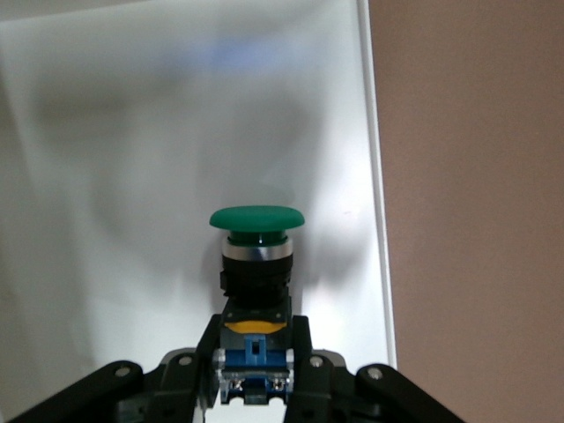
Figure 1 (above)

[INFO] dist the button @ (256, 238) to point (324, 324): 7.0 cm
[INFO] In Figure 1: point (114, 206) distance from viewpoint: 16.6 cm
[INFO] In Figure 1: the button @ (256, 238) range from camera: 13.5 cm
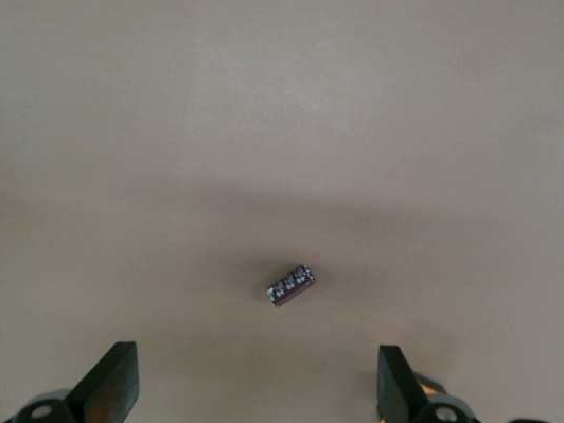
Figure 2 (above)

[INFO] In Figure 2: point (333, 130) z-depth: 52.8 cm
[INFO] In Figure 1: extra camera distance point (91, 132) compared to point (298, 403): 6.8 cm
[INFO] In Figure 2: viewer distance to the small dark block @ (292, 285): 54.6 cm
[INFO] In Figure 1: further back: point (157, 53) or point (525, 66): point (525, 66)
